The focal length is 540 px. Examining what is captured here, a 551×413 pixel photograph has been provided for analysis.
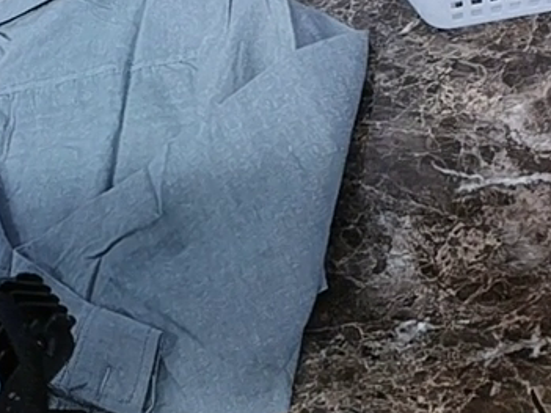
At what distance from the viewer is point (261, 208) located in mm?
254

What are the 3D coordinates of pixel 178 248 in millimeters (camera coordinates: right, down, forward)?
(-50, 22, 273)

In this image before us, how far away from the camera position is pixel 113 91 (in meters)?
0.342

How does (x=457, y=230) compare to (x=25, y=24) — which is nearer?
(x=457, y=230)

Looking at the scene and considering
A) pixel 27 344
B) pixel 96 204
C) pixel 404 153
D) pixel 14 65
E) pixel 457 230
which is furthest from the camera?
pixel 14 65

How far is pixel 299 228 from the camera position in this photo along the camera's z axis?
0.789ft

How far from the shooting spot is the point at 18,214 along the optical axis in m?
0.343

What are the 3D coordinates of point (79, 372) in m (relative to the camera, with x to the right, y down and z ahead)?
(-0.099, 0.088, 0.257)

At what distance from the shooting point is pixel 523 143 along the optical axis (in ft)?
0.799

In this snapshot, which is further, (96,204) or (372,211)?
(96,204)

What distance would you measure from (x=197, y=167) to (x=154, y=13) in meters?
0.149

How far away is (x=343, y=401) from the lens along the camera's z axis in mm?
232

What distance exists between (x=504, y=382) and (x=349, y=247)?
0.319 feet

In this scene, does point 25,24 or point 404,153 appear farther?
point 25,24

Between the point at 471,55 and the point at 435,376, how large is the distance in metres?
0.163

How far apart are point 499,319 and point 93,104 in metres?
0.284

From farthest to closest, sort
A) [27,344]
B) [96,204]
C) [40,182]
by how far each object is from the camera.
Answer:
[40,182]
[96,204]
[27,344]

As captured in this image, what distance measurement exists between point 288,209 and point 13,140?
0.789 feet

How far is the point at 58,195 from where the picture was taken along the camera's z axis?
33.4cm

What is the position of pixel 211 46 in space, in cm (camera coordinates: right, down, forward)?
(-3.9, -9.9, 32.1)

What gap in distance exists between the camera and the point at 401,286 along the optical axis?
24.2cm

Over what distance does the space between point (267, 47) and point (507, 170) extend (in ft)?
0.495

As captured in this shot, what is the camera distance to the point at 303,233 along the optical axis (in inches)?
9.43
